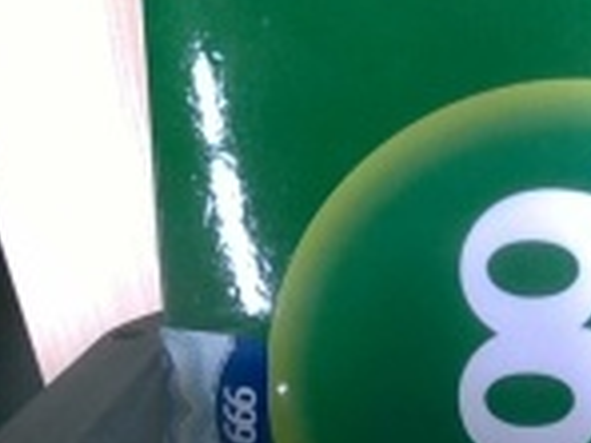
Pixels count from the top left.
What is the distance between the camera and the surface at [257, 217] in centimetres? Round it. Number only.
8
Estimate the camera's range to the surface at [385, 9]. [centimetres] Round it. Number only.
7
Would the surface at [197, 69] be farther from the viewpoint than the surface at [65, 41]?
no
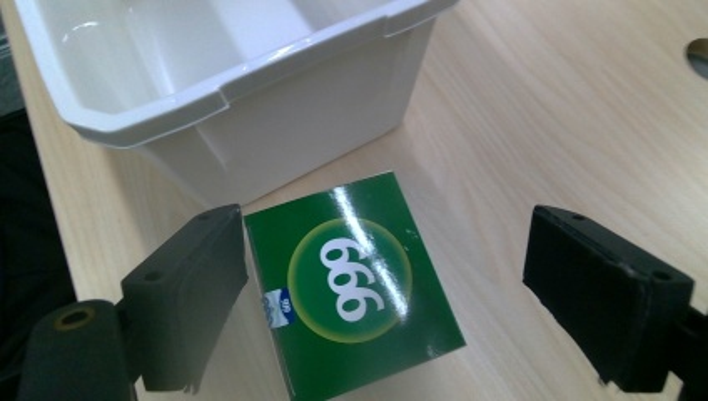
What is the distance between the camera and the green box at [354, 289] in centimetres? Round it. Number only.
15
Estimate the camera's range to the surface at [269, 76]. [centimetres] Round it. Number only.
14
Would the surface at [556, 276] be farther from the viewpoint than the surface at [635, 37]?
no
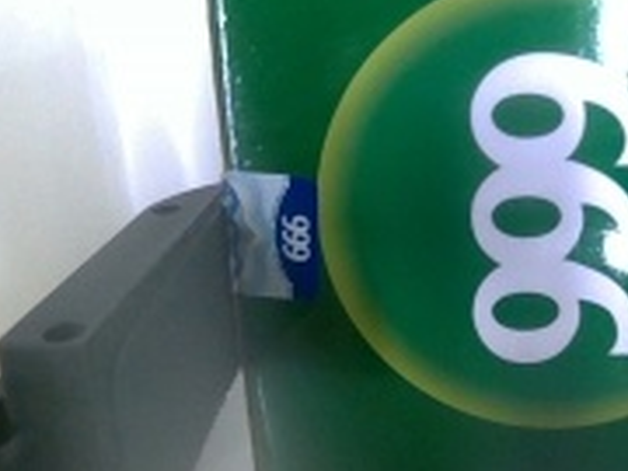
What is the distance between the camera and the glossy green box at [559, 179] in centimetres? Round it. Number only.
7
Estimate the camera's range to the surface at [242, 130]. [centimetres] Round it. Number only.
8
